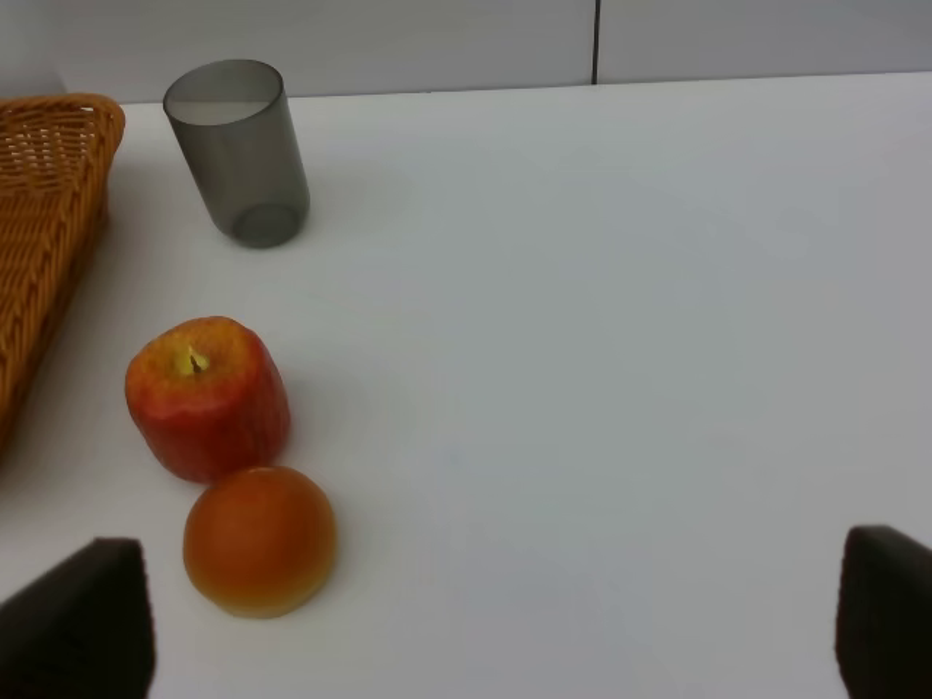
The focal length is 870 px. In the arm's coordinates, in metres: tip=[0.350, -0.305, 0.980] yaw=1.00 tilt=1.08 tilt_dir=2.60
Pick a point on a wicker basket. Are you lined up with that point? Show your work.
Wicker basket: at (44, 248)
Where the gripper would land if lowered straight down: below the picture
Gap right in the picture ~ -0.234 m
Gap up in the picture ~ 0.289 m
Picture right, in the arm's axes = (cos(yaw), sin(yaw)) = (cos(1.00), sin(1.00)) = (0.540, 0.841)
Picture up, in the arm's axes = (-sin(yaw), cos(yaw)) = (-0.841, 0.540)
Move = gap right * picture right + gap up * picture up = -0.234 * (0.540, 0.841) + 0.289 * (-0.841, 0.540) = (-0.369, -0.041) m
Target = tip + move = (0.350, -0.305) + (-0.369, -0.041) = (-0.019, -0.346) m
Length of the move = sqrt((-0.369)**2 + (-0.041)**2) = 0.371 m
Lined up (within 0.02 m)? 0.371 >= 0.02, so no
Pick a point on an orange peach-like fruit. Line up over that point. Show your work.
Orange peach-like fruit: at (259, 540)
Where the gripper would land if lowered straight down: below the picture
Gap right in the picture ~ -0.100 m
Gap up in the picture ~ 0.122 m
Picture right, in the arm's axes = (cos(yaw), sin(yaw)) = (cos(1.00), sin(1.00)) = (0.540, 0.841)
Picture up, in the arm's axes = (-sin(yaw), cos(yaw)) = (-0.841, 0.540)
Move = gap right * picture right + gap up * picture up = -0.100 * (0.540, 0.841) + 0.122 * (-0.841, 0.540) = (-0.157, -0.018) m
Target = tip + move = (0.350, -0.305) + (-0.157, -0.018) = (0.193, -0.323) m
Length of the move = sqrt((-0.157)**2 + (-0.018)**2) = 0.158 m
Already lined up (within 0.02 m)? 0.158 >= 0.02, so no
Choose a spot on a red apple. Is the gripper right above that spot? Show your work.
Red apple: at (208, 398)
Where the gripper would land if lowered straight down: below the picture
Gap right in the picture ~ -0.128 m
Gap up in the picture ~ 0.185 m
Picture right, in the arm's axes = (cos(yaw), sin(yaw)) = (cos(1.00), sin(1.00)) = (0.540, 0.841)
Picture up, in the arm's axes = (-sin(yaw), cos(yaw)) = (-0.841, 0.540)
Move = gap right * picture right + gap up * picture up = -0.128 * (0.540, 0.841) + 0.185 * (-0.841, 0.540) = (-0.225, -0.008) m
Target = tip + move = (0.350, -0.305) + (-0.225, -0.008) = (0.125, -0.313) m
Length of the move = sqrt((-0.225)**2 + (-0.008)**2) = 0.225 m
Lined up (within 0.02 m)? 0.225 >= 0.02, so no
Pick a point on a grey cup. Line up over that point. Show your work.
Grey cup: at (236, 150)
Where the gripper would land if lowered straight down: below the picture
Gap right in the picture ~ -0.140 m
Gap up in the picture ~ 0.349 m
Picture right, in the arm's axes = (cos(yaw), sin(yaw)) = (cos(1.00), sin(1.00)) = (0.540, 0.841)
Picture up, in the arm's axes = (-sin(yaw), cos(yaw)) = (-0.841, 0.540)
Move = gap right * picture right + gap up * picture up = -0.140 * (0.540, 0.841) + 0.349 * (-0.841, 0.540) = (-0.369, 0.071) m
Target = tip + move = (0.350, -0.305) + (-0.369, 0.071) = (-0.019, -0.234) m
Length of the move = sqrt((-0.369)**2 + 0.071**2) = 0.376 m
Already lined up (within 0.02 m)? 0.376 >= 0.02, so no
